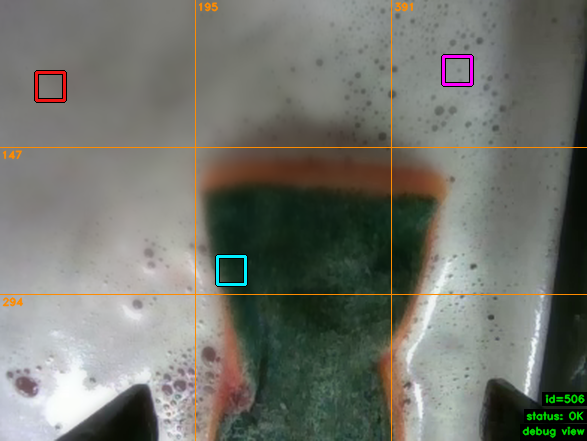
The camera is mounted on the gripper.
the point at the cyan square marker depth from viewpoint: 11.3 cm
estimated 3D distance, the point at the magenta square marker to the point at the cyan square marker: 6.8 cm
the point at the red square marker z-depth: 12.2 cm
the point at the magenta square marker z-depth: 10.8 cm
